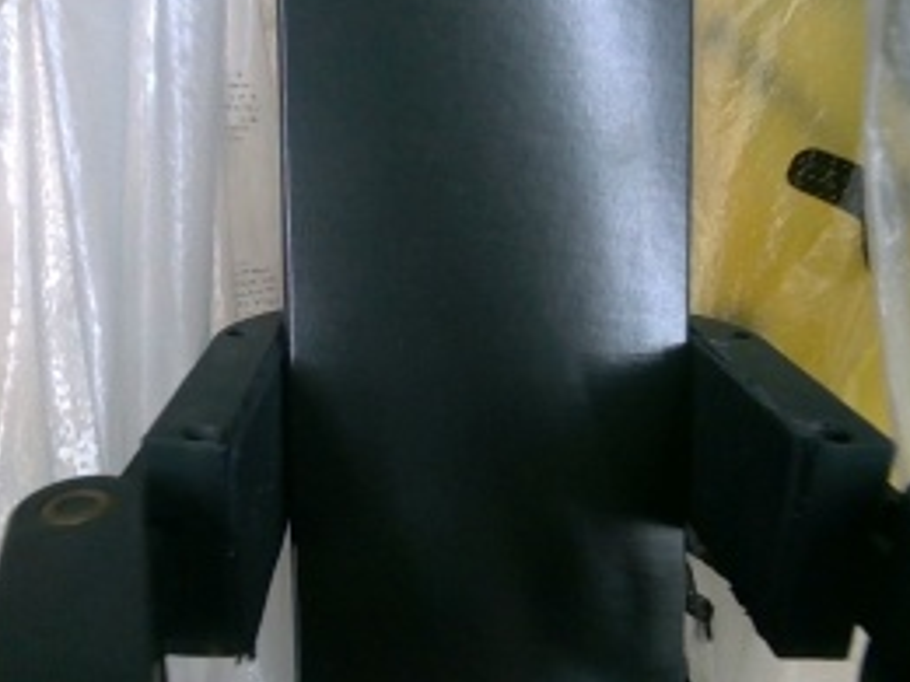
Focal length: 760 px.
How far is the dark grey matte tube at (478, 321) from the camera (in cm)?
9.1
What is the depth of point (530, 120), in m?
0.089
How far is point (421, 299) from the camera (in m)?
0.090
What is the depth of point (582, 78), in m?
0.089
